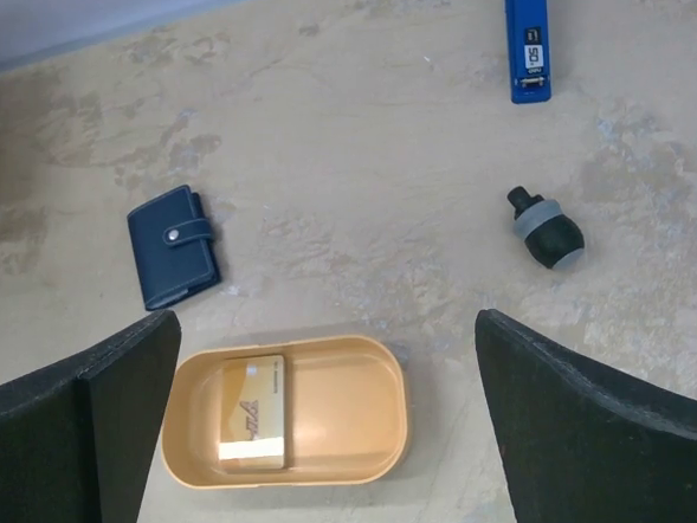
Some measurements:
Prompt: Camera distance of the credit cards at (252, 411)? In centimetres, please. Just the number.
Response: 40.1

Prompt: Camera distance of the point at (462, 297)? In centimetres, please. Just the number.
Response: 40.7

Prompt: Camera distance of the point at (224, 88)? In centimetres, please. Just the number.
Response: 54.5

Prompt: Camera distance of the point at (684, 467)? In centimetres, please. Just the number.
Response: 6.3

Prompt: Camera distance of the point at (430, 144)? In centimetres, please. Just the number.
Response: 45.9

